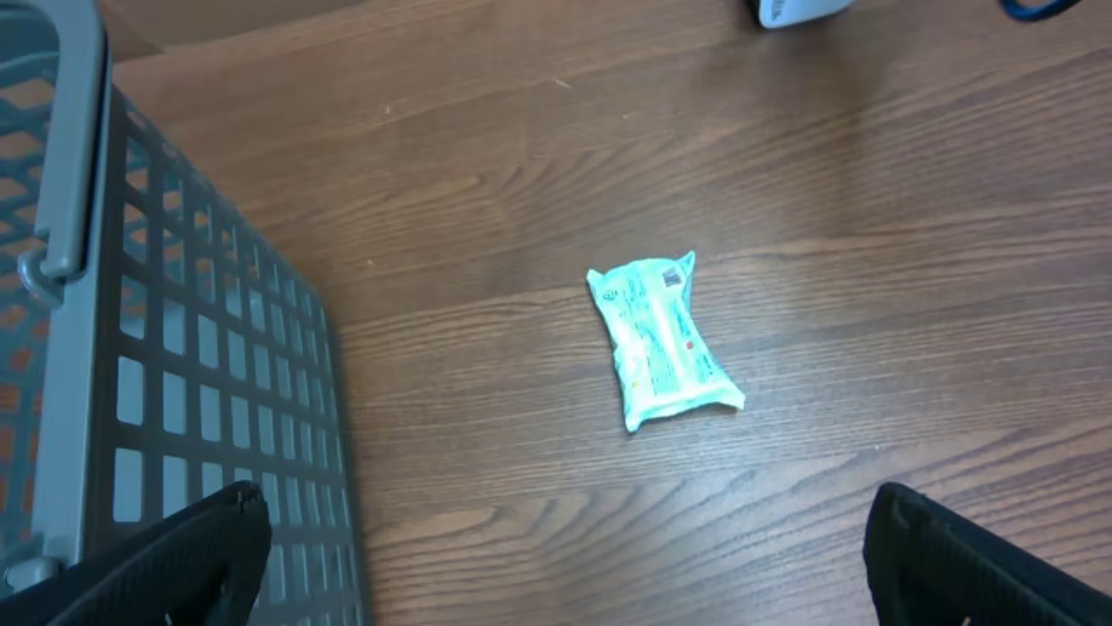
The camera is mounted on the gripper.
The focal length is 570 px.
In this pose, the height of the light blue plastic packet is 3.1 centimetres.
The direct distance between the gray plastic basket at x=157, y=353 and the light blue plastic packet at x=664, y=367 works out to 29.2 centimetres.
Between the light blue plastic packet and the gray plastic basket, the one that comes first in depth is the gray plastic basket.
